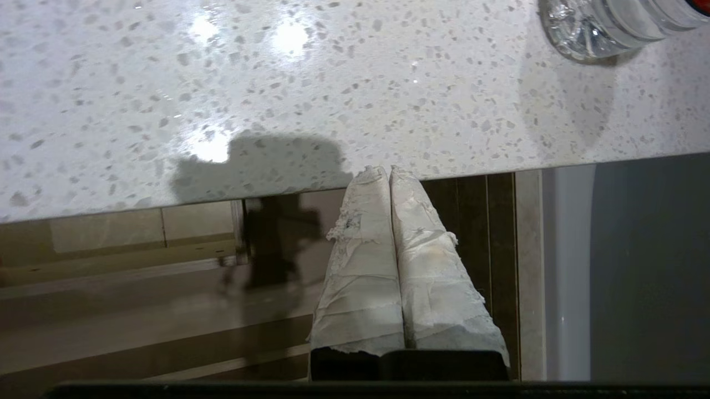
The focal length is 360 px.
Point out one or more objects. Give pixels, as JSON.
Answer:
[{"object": "clear ribbed plastic bottle", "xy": [610, 21]}]

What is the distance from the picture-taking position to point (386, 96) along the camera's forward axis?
0.168 m

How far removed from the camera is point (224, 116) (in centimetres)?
14.5

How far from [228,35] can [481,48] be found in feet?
0.402

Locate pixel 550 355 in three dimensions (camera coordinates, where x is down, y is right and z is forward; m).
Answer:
(0.233, 0.290, 0.540)

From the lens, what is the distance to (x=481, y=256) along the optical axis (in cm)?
60.3

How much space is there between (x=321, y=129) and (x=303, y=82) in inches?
0.85

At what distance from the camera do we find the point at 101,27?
129 millimetres

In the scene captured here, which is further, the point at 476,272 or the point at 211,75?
the point at 476,272

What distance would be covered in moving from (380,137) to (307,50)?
0.050 m

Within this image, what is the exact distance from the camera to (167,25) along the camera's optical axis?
13.6cm

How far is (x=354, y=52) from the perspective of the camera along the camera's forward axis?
16.1 cm

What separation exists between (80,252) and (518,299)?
3.071 ft

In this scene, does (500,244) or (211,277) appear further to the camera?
(211,277)

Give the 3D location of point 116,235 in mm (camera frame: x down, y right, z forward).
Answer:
(82, -581, 856)

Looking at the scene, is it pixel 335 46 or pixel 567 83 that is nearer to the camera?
pixel 335 46

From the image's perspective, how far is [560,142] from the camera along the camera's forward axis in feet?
0.667

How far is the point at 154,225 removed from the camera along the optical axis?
880 mm
